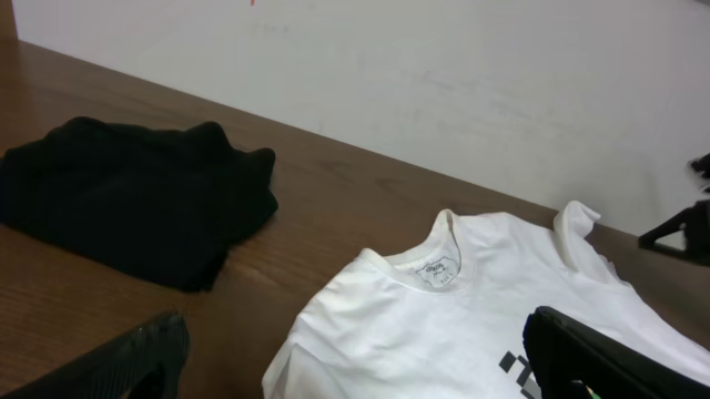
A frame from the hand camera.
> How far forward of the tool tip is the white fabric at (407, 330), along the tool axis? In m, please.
Approx. 0.158 m.
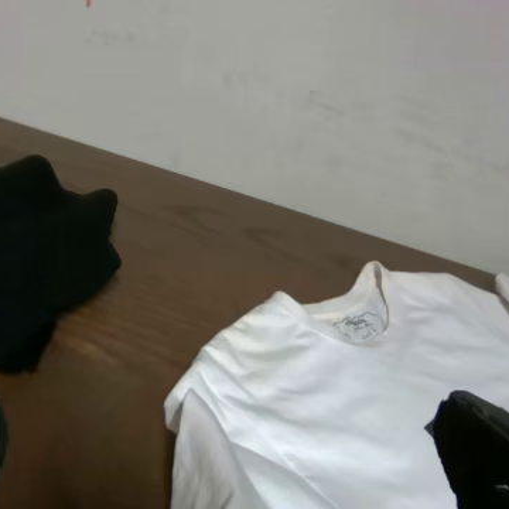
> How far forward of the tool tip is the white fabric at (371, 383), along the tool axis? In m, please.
Approx. 0.213 m.
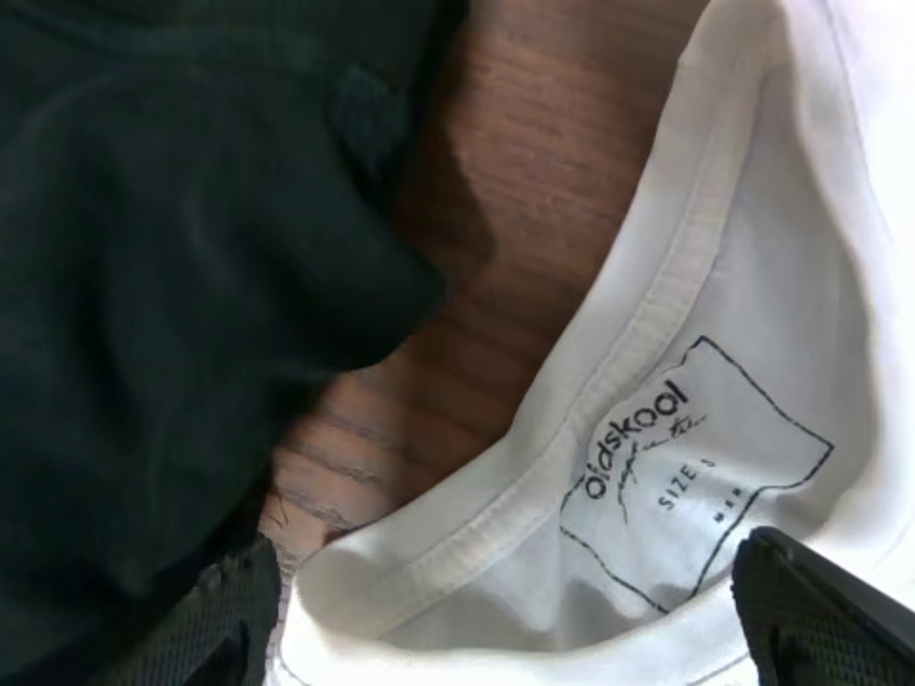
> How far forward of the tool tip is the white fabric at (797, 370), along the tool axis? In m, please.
Approx. 0.055 m.
